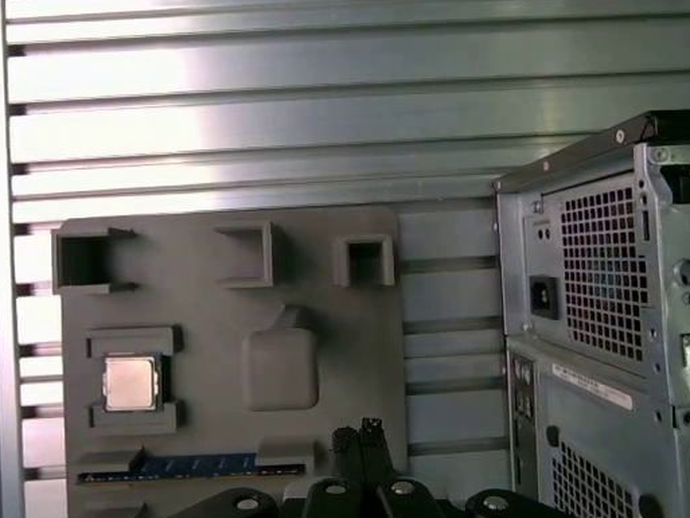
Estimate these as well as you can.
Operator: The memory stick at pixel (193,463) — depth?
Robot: 33.0 centimeters
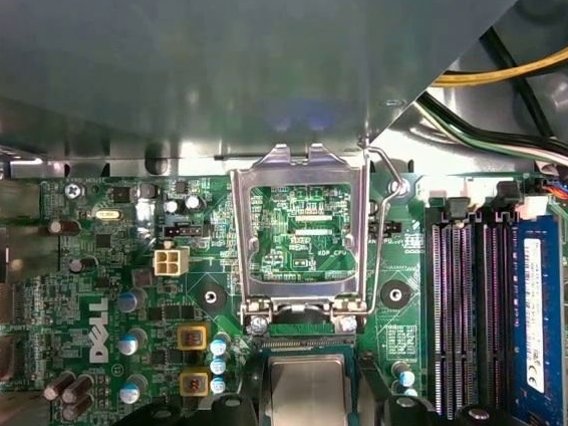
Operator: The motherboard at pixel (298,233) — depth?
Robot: 16.2 centimeters
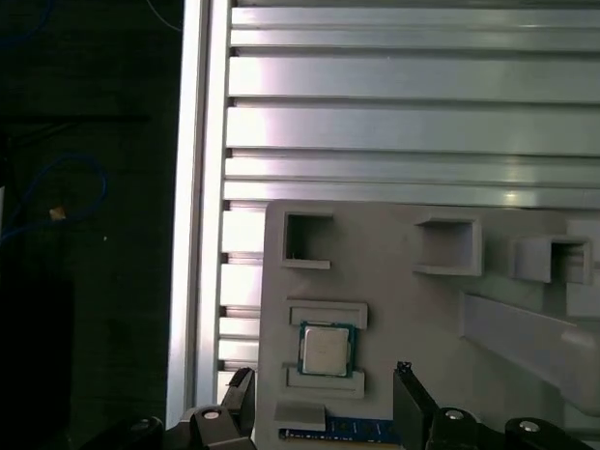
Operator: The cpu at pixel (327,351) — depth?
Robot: 26.0 centimeters
